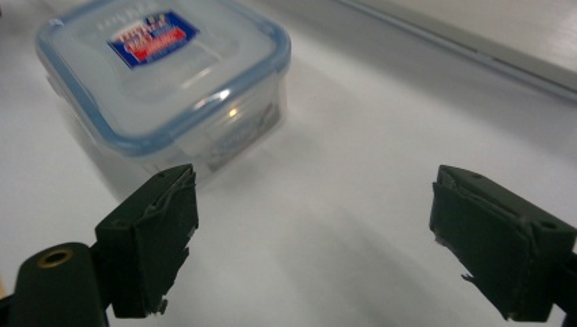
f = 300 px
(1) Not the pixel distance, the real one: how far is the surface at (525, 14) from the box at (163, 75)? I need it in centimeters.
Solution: 22.1 cm
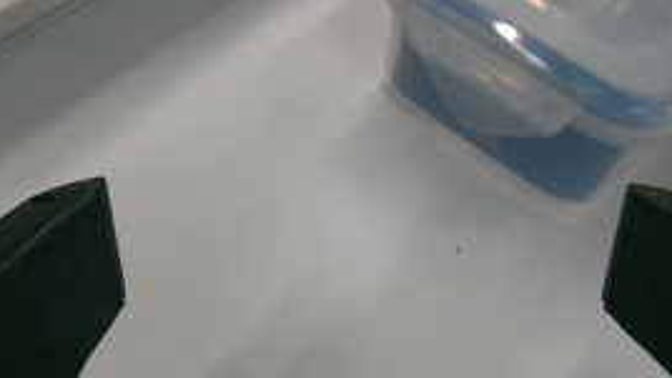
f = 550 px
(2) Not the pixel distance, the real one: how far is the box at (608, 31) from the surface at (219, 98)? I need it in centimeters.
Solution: 11.7 cm
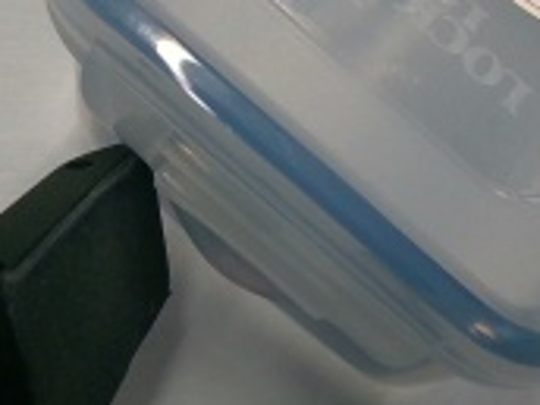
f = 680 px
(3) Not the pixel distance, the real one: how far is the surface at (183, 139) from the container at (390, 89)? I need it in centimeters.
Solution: 2.4 cm
